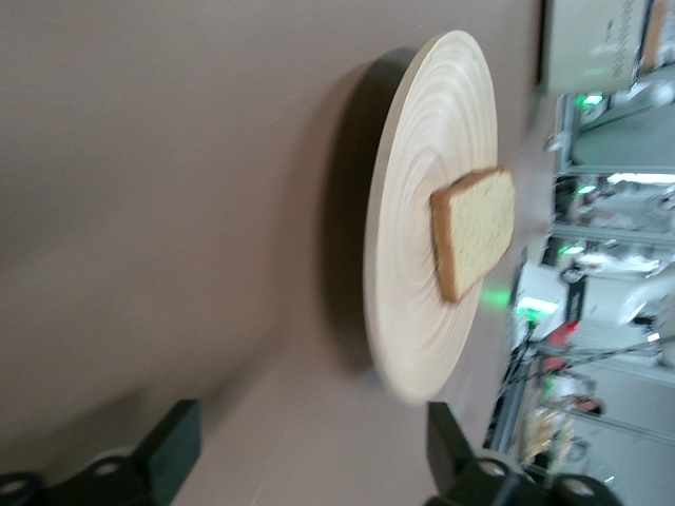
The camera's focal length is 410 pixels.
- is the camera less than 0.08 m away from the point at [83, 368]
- no
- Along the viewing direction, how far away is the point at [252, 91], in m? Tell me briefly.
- 0.186 m from the camera.
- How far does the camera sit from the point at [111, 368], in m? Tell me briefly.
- It's roughly 0.145 m from the lens.
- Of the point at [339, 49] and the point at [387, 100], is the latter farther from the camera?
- yes
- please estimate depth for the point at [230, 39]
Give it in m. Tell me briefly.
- The depth is 0.172 m.
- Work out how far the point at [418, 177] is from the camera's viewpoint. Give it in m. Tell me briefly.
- Looks like 0.312 m.
